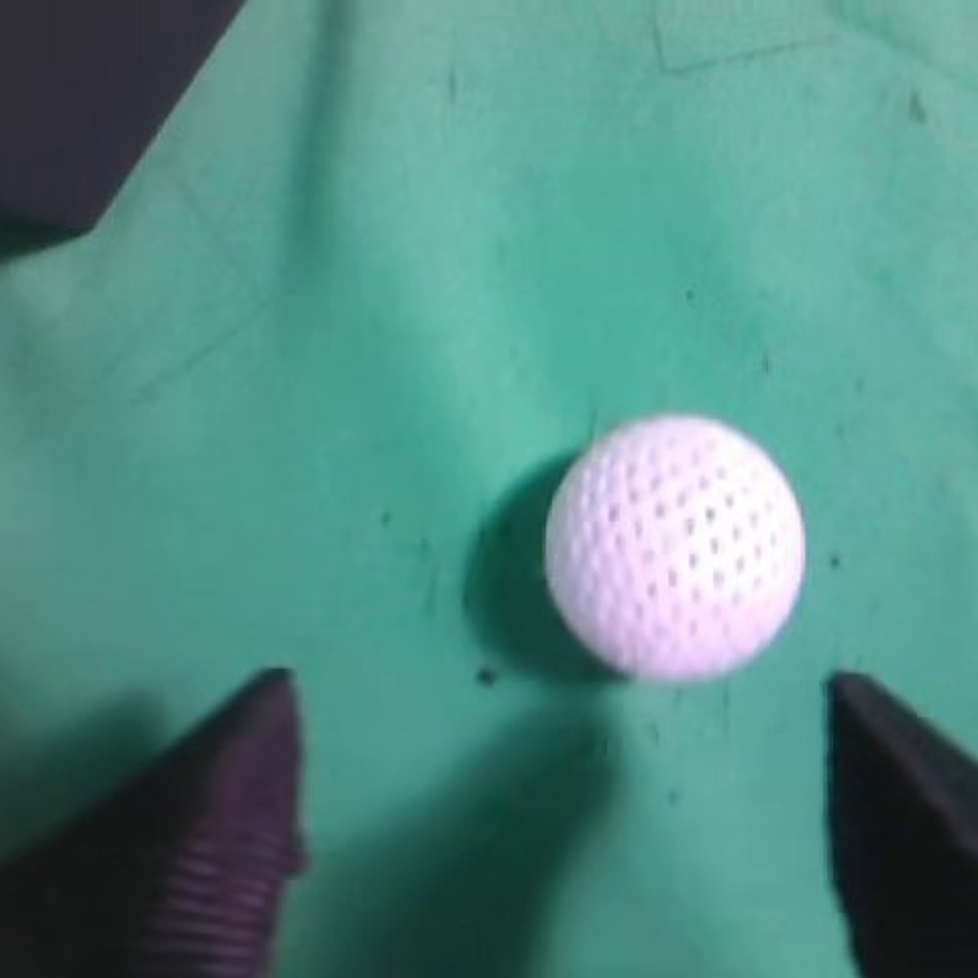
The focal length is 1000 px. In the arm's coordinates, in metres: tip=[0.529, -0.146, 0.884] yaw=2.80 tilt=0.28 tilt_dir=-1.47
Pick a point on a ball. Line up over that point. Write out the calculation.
Ball: at (675, 542)
Spot straight below the gripper: (573, 587)
Offset right in the picture ~ 0.014 m
Offset up in the picture ~ 0.008 m
Picture right, in the arm's axes = (cos(yaw), sin(yaw)) = (cos(2.80), sin(2.80)) = (-0.942, 0.335)
Picture up, in the arm's axes = (-sin(yaw), cos(yaw)) = (-0.335, -0.942)
Move = offset right * picture right + offset up * picture up = 0.014 * (-0.942, 0.335) + 0.008 * (-0.335, -0.942) = (-0.016, -0.003) m
New position = tip + move = (0.529, -0.146) + (-0.016, -0.003) = (0.513, -0.149) m
Distance to move = sqrt((-0.016)**2 + (-0.003)**2) = 0.016 m
Lined up before the move (within 0.02 m)? 0.016 < 0.02, so yes
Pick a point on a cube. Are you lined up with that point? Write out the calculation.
Cube: at (49, 92)
Spot straight below the gripper: (573, 587)
Offset right in the picture ~ -0.075 m
Offset up in the picture ~ 0.072 m
Picture right, in the arm's axes = (cos(yaw), sin(yaw)) = (cos(2.80), sin(2.80)) = (-0.942, 0.335)
Picture up, in the arm's axes = (-sin(yaw), cos(yaw)) = (-0.335, -0.942)
Move = offset right * picture right + offset up * picture up = -0.075 * (-0.942, 0.335) + 0.072 * (-0.335, -0.942) = (0.047, -0.093) m
New position = tip + move = (0.529, -0.146) + (0.047, -0.093) = (0.576, -0.239) m
Distance to move = sqrt(0.047**2 + (-0.093)**2) = 0.104 m
Lined up (within 0.02 m)? 0.104 >= 0.02, so no
